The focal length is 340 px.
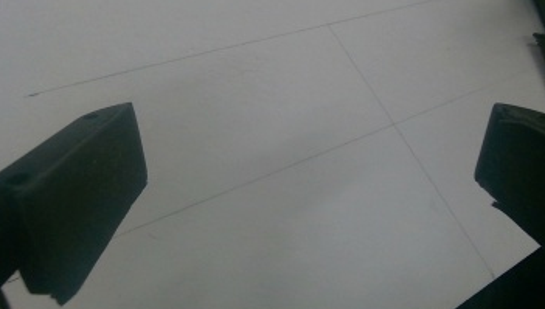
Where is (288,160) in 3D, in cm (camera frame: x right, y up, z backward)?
(0.9, -0.4, -19.9)

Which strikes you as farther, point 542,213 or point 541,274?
point 541,274

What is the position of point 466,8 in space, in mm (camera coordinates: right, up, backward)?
(174, 131, -288)

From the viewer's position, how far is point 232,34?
0.762ft

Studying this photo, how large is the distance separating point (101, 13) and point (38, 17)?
0.036 metres

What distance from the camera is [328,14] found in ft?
0.841

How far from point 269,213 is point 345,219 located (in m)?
0.043

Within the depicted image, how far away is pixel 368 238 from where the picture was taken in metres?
0.187

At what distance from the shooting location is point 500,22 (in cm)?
28.8

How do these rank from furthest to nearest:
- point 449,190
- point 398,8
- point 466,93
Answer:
point 398,8 > point 466,93 > point 449,190

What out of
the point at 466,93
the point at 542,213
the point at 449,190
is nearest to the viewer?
the point at 542,213

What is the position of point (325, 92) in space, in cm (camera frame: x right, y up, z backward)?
(3.6, 4.2, -22.4)

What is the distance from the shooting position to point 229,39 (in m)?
0.230

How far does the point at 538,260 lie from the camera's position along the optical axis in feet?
0.644

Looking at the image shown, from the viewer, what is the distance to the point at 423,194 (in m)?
0.204

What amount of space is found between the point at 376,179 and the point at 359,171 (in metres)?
0.012

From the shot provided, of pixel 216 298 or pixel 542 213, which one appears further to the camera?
pixel 216 298

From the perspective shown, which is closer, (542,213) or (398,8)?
(542,213)

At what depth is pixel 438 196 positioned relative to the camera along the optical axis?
0.205m

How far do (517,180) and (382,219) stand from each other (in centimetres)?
12.1

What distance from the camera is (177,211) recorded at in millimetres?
176

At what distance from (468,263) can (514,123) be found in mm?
146

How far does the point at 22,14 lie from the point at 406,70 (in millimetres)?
257
